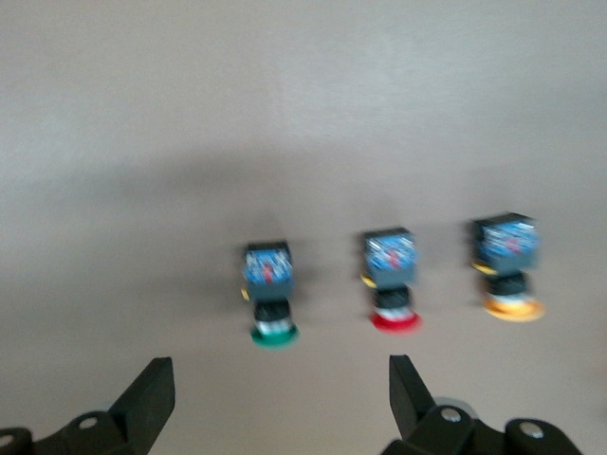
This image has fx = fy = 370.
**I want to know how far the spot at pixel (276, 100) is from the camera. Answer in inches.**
Around 10.4 in.

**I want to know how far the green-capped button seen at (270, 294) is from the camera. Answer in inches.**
Around 10.6 in.

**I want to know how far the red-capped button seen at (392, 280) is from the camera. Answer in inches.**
Around 10.6 in.

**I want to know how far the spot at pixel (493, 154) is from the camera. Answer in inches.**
Around 10.8 in.

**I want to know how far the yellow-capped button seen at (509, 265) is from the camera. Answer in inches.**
Around 10.6 in.

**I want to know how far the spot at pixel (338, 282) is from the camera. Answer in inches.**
Around 11.9 in.

